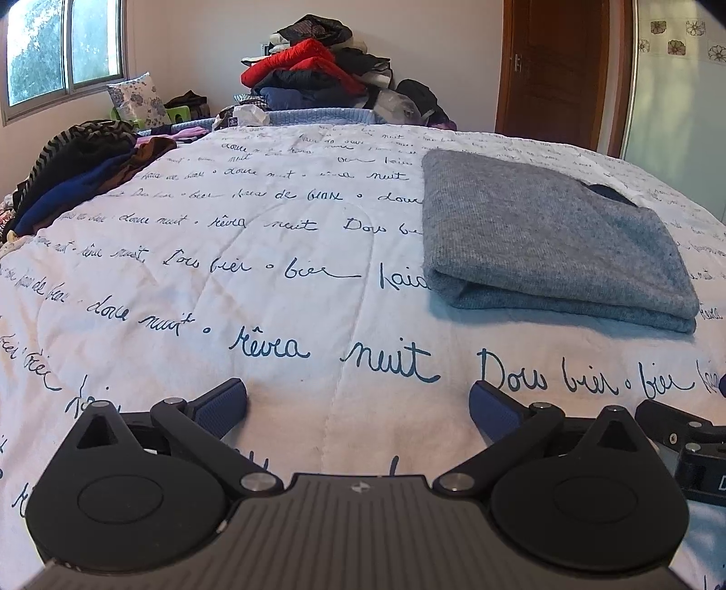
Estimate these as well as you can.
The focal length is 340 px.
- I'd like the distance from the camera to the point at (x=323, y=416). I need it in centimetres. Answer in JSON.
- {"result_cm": 13.2}
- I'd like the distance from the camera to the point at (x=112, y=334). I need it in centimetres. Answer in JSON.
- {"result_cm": 16.1}
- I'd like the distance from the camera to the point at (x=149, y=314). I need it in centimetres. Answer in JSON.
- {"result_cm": 17.7}
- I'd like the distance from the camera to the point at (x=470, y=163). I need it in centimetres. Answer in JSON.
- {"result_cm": 27.6}
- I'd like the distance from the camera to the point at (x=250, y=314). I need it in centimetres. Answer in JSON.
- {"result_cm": 18.1}
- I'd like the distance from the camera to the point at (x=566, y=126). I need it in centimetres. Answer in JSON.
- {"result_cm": 196.7}
